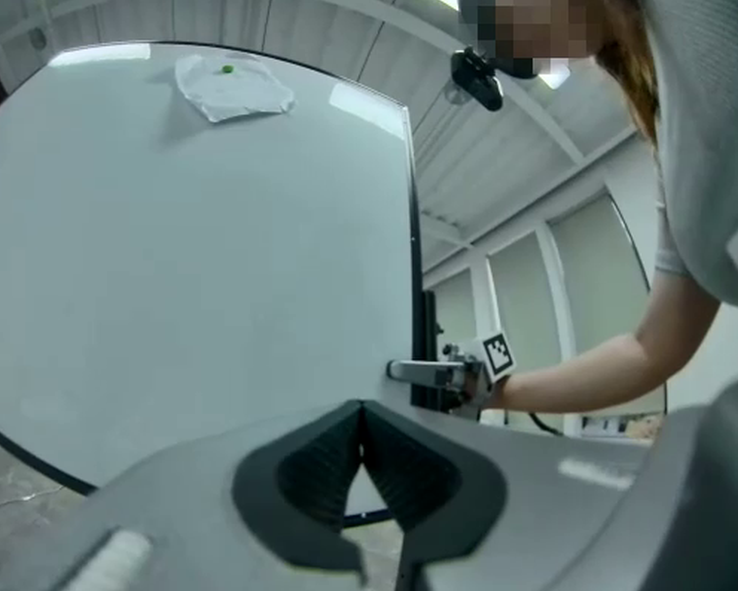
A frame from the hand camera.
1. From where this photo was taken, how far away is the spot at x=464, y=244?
259.1 centimetres
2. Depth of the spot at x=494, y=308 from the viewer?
231.4 centimetres
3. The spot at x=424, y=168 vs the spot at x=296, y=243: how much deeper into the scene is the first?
154.8 centimetres
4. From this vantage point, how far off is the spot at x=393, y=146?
39.8 centimetres
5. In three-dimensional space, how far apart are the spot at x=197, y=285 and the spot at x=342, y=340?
18.4 centimetres
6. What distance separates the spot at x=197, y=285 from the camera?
21.1 centimetres
